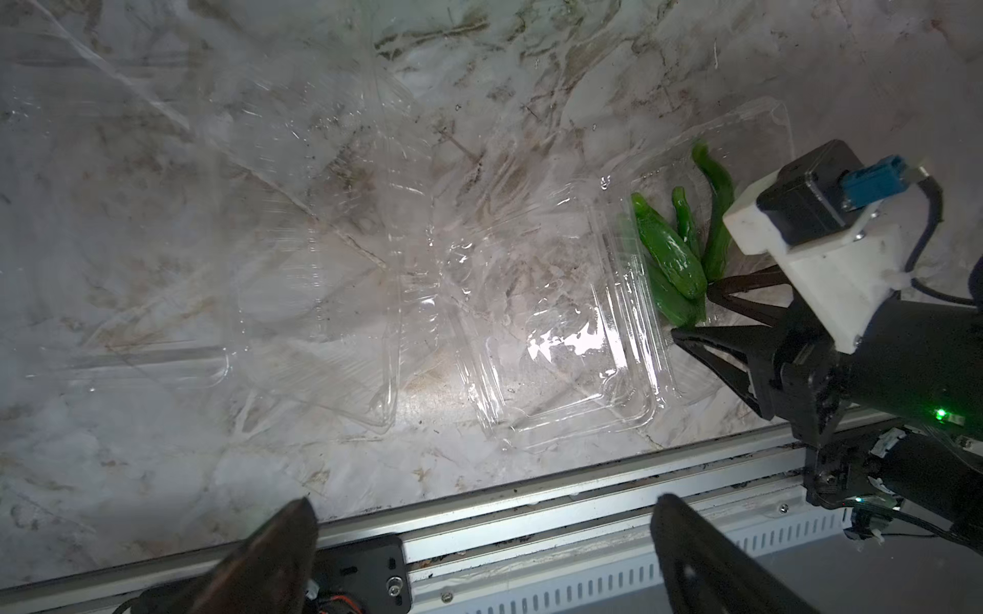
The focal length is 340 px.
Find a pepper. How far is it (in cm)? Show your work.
Pixel: (677, 261)
Endpoints: (633, 206), (703, 294)
Apparent size = √((703 − 633)² + (294 − 206)²) = 112 px
Physical size ≈ 8.5 cm
Distance = focal length × physical size ÷ apparent size = 340 × 8.5 ÷ 112 = 25.8 cm
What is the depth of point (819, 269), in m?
0.17
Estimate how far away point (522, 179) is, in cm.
26.0
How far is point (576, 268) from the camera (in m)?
0.28
